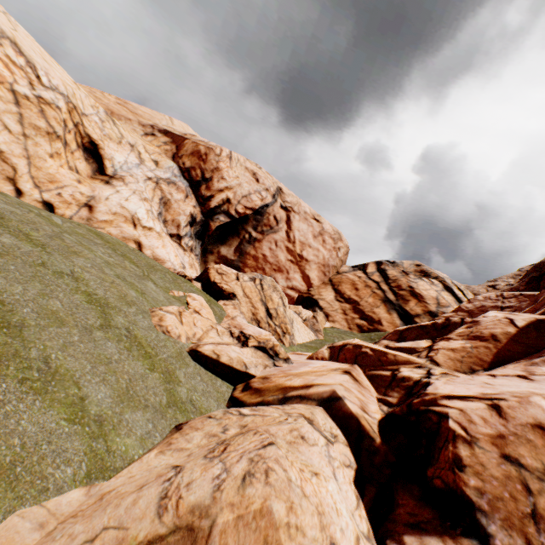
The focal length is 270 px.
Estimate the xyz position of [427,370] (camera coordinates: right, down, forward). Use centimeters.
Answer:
(687, 434, 1212)

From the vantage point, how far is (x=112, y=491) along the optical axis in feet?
17.0

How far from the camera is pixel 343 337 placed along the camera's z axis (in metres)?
27.7

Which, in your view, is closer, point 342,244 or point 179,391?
point 179,391

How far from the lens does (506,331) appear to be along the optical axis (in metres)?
13.5

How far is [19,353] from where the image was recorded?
22.5 ft

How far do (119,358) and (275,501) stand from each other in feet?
22.0

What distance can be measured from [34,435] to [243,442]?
4327mm

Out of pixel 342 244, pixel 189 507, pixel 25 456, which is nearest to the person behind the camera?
pixel 189 507

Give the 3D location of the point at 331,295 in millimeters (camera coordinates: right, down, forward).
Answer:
(7697, 2935, 35438)

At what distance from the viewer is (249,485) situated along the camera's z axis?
467 cm

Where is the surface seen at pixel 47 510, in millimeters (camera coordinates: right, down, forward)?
(-4010, 4238, 4852)

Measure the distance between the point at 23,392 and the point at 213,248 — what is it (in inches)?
1060

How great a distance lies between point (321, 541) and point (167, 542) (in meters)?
2.39

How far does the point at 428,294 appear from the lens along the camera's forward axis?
34.2 m

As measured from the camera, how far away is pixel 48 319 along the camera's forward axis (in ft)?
27.2

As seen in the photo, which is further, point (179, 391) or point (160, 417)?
point (179, 391)

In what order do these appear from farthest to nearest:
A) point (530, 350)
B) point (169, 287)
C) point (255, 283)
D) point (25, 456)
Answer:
point (255, 283), point (169, 287), point (530, 350), point (25, 456)

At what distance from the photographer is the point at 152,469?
5906mm

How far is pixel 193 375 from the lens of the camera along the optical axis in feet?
34.7

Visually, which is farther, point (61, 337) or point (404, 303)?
point (404, 303)

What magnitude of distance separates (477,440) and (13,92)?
86.0 feet

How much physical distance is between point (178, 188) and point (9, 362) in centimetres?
2460
